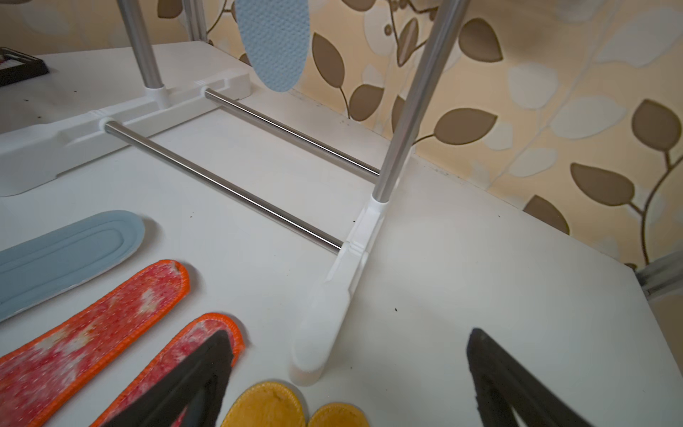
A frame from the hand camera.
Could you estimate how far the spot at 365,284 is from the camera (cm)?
It's roughly 28.5cm from the lens.
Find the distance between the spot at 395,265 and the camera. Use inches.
The camera is 12.4in from the spot at 395,265.
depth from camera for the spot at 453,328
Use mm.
Close to 275mm.
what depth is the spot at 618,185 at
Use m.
Depth: 0.396m.
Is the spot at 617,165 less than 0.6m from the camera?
Yes
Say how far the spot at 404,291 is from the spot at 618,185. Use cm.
My estimate is 41.4cm.
